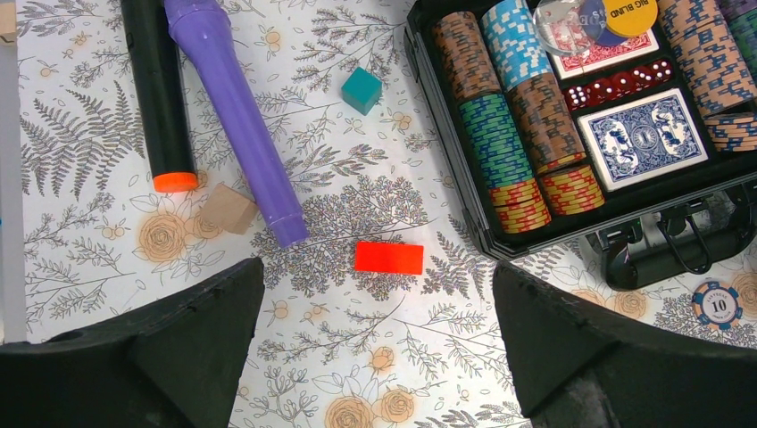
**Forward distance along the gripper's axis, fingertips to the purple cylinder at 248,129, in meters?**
0.169 m.

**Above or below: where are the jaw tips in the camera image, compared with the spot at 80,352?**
Above.

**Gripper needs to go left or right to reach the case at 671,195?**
Right.

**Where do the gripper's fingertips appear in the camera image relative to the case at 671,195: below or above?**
Below.

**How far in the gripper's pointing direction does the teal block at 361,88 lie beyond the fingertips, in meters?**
0.204 m.

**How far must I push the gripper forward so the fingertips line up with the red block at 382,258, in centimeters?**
9.2 cm.

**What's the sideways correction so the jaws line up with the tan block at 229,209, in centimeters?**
11.5 cm left.

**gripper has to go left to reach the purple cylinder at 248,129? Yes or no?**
Yes.

